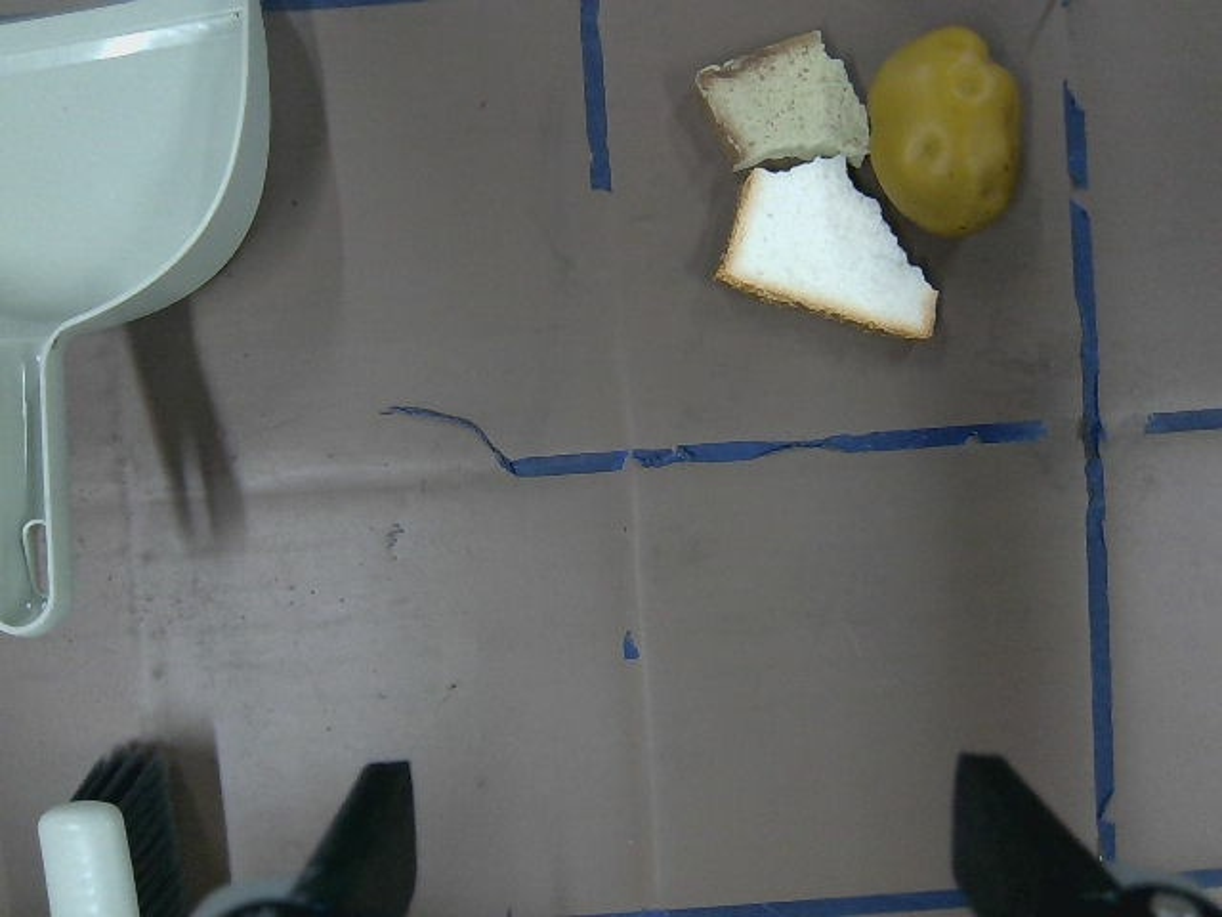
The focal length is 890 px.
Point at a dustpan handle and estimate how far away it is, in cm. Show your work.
Location: (31, 363)
Endpoints: (34, 341), (34, 635)
Size in pixels = 635 - 341 = 294 px
True size ≈ 12.5 cm
Distance = focal length × true size / size in pixels = 890 × 12.5 / 294 = 37.8 cm
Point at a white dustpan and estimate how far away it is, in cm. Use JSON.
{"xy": [134, 104], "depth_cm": 43.5}
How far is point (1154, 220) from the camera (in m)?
0.440
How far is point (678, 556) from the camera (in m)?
0.449
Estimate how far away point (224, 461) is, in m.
0.447
